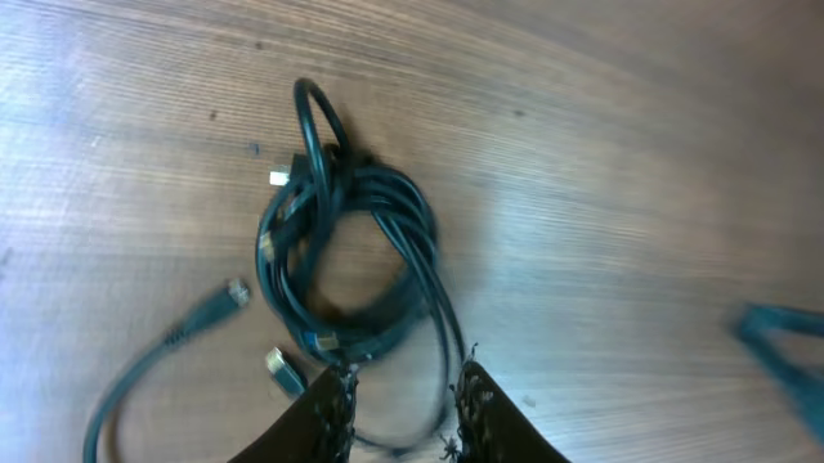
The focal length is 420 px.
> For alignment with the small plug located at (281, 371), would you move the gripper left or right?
In the photo, the small plug located at (281, 371) is found to the left of the gripper.
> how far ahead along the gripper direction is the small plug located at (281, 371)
The axial distance from the jaws to the small plug located at (281, 371) is 11.0 centimeters.
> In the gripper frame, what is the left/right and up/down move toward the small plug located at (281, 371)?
To center the small plug located at (281, 371) on the tool axis, the gripper moves 7.5 centimeters to the left and 10.5 centimeters down.
